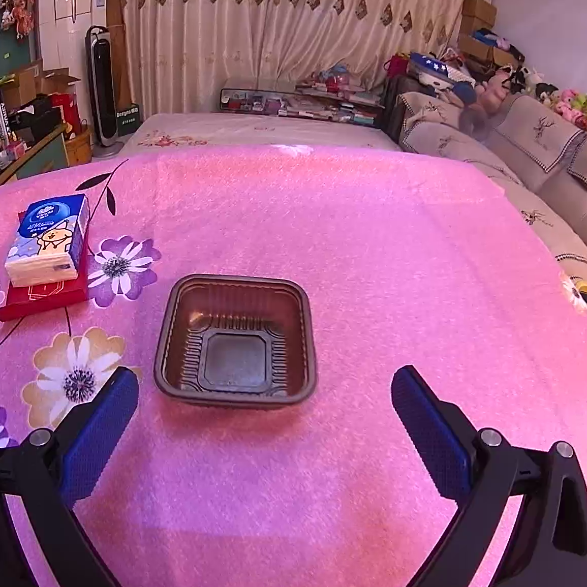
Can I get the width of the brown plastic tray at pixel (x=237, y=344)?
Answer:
Approx. 6.8 cm.
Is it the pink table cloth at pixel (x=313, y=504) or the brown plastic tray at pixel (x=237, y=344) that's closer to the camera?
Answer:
The pink table cloth.
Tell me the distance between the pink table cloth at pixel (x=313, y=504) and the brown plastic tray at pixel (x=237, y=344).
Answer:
Approx. 8.9 cm.
